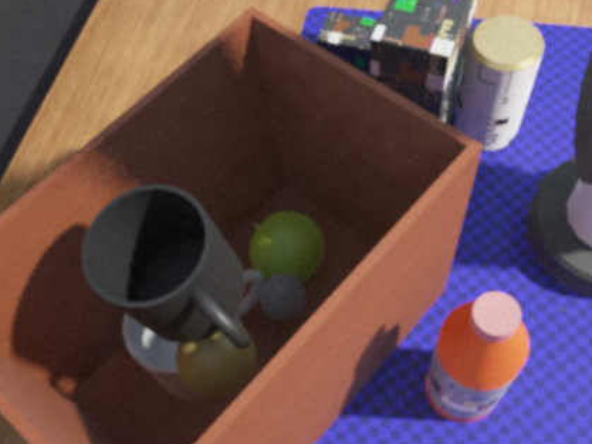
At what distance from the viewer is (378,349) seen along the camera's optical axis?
50.5 centimetres

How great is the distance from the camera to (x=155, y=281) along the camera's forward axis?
1.497 feet

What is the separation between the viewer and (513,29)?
0.575 m

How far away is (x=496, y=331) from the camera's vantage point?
0.389 meters

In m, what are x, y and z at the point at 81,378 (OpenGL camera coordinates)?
(-0.188, -0.139, -0.564)

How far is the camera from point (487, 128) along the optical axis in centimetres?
62.4

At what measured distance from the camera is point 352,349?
438mm

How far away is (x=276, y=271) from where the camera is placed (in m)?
0.554

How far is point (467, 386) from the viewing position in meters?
0.437

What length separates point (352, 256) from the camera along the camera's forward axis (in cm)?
60.9

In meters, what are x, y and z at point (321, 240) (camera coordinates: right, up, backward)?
(0.024, -0.018, -0.570)
